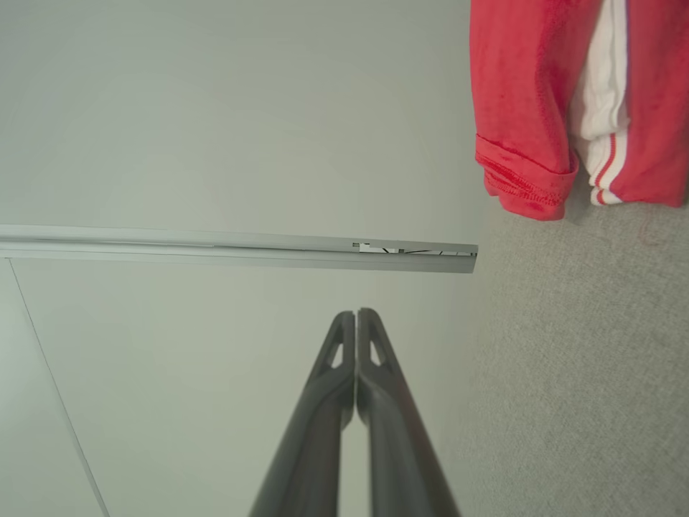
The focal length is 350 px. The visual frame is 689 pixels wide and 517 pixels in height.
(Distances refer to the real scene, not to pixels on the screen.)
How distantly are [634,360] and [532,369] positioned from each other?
0.090 m

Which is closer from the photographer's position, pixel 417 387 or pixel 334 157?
pixel 334 157

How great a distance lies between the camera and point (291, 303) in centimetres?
78.3

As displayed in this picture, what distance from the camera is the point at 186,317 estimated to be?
797 millimetres

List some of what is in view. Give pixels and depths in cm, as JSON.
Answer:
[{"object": "garment", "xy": [530, 108], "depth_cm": 18.8}]

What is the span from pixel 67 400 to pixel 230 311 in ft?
1.730

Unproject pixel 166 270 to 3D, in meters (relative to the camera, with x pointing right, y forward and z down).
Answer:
(-0.378, 0.761, 0.026)

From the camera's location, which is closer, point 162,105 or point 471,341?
point 471,341

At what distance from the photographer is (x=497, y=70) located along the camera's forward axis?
21.3 centimetres

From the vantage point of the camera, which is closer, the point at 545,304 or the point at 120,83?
the point at 545,304

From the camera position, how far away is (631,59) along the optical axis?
0.142 metres

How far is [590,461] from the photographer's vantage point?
0.175 meters

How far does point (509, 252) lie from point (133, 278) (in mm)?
756

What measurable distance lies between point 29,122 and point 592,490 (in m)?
0.940

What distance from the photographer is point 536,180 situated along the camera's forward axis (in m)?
0.204

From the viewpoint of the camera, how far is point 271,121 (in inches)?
25.89

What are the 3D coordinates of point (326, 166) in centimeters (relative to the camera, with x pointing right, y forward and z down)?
(-3.3, 68.4, -17.1)

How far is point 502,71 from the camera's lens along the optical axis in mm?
207
